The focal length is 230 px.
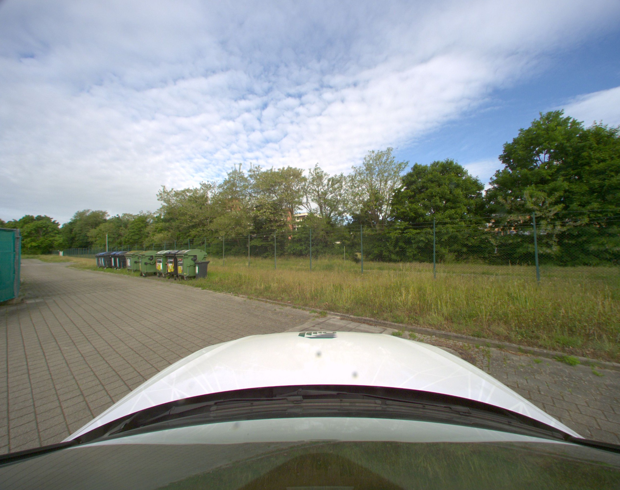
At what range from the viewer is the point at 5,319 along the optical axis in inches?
197

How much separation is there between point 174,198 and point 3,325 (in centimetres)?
5142

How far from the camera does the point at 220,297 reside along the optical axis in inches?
283

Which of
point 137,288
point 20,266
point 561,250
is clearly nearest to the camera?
point 20,266

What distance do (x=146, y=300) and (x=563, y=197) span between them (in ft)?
77.9

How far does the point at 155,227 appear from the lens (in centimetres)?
5487

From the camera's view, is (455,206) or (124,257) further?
(455,206)

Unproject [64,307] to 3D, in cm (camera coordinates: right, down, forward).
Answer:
(-651, 163, 605)

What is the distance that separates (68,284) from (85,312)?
7.35 metres

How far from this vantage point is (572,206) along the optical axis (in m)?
14.3

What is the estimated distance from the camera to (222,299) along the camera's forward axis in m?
6.90

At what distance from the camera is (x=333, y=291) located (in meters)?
6.40

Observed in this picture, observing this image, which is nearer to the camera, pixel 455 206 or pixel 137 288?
pixel 137 288

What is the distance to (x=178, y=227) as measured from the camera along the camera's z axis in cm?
4808

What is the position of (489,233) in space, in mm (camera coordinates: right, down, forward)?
(14214, -819, 18802)

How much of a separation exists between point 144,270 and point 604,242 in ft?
85.3

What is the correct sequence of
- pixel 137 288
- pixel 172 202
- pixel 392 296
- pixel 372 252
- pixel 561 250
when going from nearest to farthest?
1. pixel 392 296
2. pixel 137 288
3. pixel 561 250
4. pixel 372 252
5. pixel 172 202

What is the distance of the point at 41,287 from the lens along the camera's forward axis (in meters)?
9.55

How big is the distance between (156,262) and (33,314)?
7293mm

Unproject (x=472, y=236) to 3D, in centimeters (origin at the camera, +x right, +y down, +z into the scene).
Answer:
(1299, -57, 1907)

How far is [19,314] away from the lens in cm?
535

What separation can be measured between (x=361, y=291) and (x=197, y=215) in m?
42.1

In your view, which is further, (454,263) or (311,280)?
(454,263)
